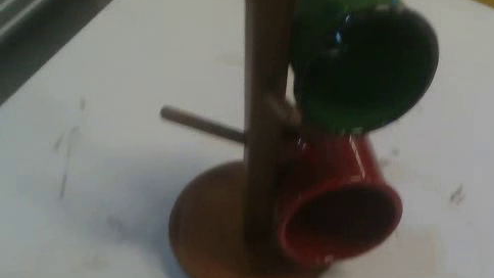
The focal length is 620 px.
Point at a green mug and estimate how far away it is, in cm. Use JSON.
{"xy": [363, 52], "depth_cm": 38.0}
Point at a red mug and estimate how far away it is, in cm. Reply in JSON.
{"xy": [339, 209], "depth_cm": 51.5}
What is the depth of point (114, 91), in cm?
62.8
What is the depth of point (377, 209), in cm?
48.7
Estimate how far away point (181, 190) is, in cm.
57.3
